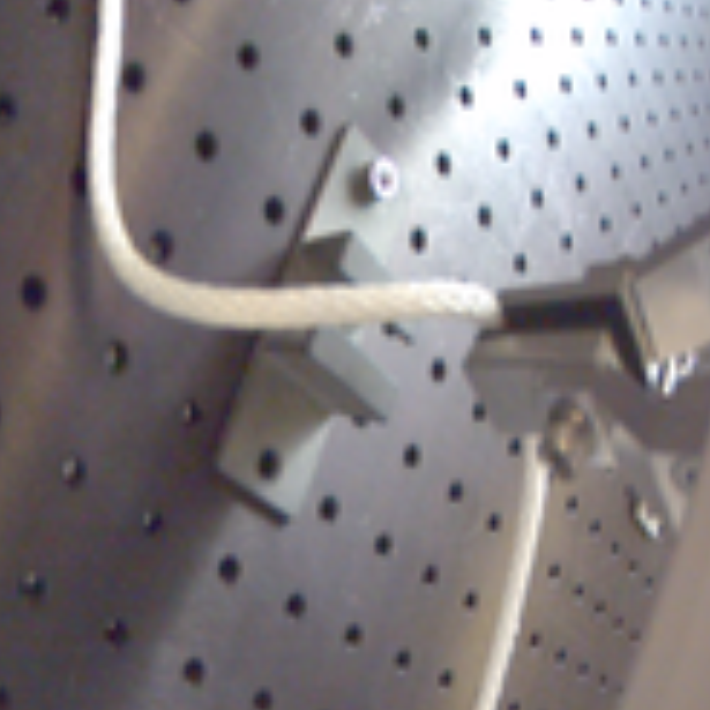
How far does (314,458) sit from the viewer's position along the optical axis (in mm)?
175

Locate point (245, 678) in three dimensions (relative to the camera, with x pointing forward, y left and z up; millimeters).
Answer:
(167, 32, -71)

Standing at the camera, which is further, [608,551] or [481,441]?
[608,551]

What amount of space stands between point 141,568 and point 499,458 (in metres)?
0.138

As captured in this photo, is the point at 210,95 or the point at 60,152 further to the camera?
the point at 210,95

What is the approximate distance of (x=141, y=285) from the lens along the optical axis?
0.126m

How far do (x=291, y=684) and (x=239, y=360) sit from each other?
77 millimetres

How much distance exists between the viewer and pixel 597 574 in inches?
10.97

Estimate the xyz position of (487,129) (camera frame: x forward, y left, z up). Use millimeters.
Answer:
(224, -51, 65)

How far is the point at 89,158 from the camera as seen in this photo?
134mm

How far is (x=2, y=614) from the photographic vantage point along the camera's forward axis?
127 millimetres

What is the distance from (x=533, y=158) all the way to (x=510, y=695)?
0.172 metres

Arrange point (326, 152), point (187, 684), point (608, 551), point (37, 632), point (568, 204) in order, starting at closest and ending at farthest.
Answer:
point (37, 632) < point (187, 684) < point (326, 152) < point (568, 204) < point (608, 551)

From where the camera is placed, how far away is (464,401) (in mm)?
218

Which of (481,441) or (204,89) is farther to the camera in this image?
(481,441)

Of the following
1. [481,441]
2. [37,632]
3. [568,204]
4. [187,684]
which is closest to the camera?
[37,632]

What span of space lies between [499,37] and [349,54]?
77 mm

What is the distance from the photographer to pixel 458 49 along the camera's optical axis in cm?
21.4

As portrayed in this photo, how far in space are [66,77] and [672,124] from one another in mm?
332

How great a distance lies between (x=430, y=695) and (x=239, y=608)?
86 millimetres

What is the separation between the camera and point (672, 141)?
326 millimetres

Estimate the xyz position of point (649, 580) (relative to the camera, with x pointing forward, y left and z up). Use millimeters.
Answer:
(318, -172, -99)

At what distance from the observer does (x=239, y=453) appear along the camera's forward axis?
16.2cm
